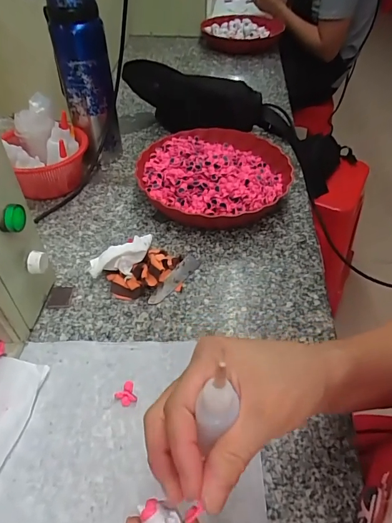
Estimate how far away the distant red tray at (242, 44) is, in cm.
115.5
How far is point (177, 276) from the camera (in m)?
0.506
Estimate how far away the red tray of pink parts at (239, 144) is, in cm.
62.8
